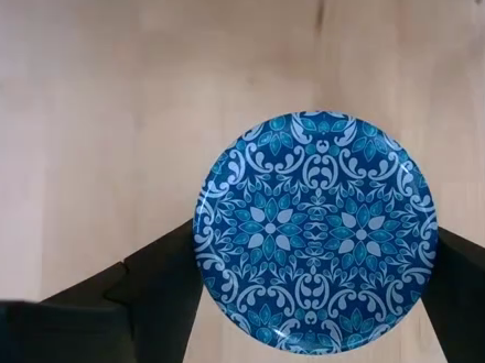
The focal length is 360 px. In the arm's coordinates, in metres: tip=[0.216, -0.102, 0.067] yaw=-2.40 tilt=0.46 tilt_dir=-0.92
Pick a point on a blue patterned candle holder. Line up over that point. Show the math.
Blue patterned candle holder: at (316, 220)
Going straight down, the gripper lands at: (307, 235)
Offset right in the picture ≈ 0.000 m
Offset up in the picture ≈ 0.006 m
Picture right, in the arm's axes = (cos(yaw), sin(yaw)) = (cos(-2.40), sin(-2.40)) = (-0.737, -0.675)
Picture up, in the arm's axes = (-sin(yaw), cos(yaw)) = (0.675, -0.737)
Move = offset right × picture right + offset up × picture up = 0.000 × (-0.737, -0.675) + 0.006 × (0.675, -0.737) = (0.004, -0.004) m
Goal = tip + move = (0.216, -0.102) + (0.004, -0.004) = (0.220, -0.106) m
Distance to move = √(0.004² + (-0.004)²) = 0.006 m
Lined up before the move (within 0.02 m)? 0.006 < 0.02, so yes
